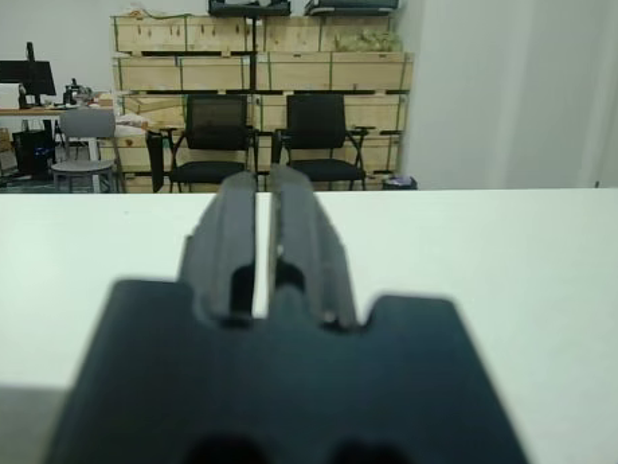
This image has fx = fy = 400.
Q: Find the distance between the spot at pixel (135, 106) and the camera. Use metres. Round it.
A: approximately 2.72 metres
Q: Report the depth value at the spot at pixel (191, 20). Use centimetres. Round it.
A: approximately 280 centimetres
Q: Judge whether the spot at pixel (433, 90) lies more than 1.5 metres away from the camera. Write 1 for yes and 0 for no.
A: 1
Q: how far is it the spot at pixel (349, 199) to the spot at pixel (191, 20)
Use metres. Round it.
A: approximately 2.79 metres
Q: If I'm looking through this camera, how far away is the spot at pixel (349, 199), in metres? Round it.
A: approximately 0.66 metres
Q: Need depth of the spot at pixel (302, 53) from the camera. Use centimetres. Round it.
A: approximately 314 centimetres
